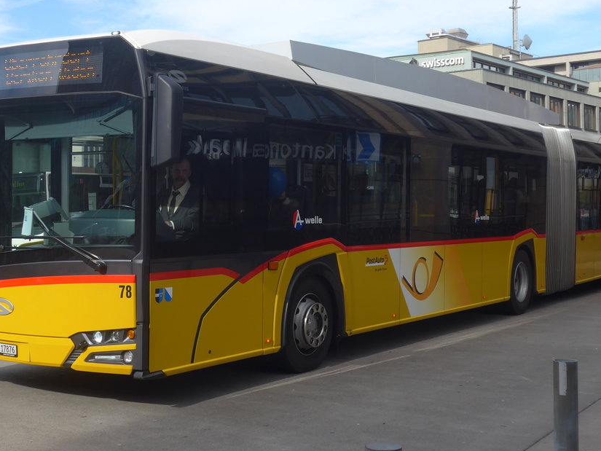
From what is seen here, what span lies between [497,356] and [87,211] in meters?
5.39

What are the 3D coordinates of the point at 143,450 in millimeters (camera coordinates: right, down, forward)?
(-1096, 1566, 6273)

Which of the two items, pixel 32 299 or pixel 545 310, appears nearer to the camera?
pixel 32 299

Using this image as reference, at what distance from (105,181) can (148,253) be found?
2.19ft

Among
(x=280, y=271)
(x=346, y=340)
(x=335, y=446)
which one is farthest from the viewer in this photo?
(x=346, y=340)

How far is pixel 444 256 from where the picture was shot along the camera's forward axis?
12039 mm

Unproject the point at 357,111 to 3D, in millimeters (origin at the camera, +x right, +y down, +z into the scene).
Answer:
(633, -1268, 10015)

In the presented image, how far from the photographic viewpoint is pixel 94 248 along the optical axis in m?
7.18

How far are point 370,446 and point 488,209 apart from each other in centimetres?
1001

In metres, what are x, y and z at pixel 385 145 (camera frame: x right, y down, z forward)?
(0.99, -0.94, 10.54)

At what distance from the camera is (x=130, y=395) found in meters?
8.08

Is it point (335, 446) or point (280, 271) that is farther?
point (280, 271)

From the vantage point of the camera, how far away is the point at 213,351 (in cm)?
783

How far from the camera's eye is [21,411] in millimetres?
7394

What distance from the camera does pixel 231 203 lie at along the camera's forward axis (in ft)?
26.2

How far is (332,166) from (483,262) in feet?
14.9

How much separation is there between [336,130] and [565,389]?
4.76 metres

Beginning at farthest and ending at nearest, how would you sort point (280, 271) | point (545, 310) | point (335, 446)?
point (545, 310)
point (280, 271)
point (335, 446)

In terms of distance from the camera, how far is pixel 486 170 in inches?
523

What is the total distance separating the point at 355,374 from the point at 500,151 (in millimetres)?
5737

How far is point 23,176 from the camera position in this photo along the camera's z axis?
7444 millimetres

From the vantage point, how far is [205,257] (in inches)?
303

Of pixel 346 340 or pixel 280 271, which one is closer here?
pixel 280 271
